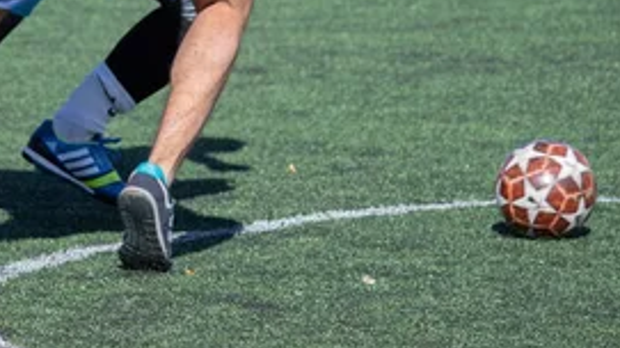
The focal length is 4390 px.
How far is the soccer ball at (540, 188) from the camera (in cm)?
1206.9
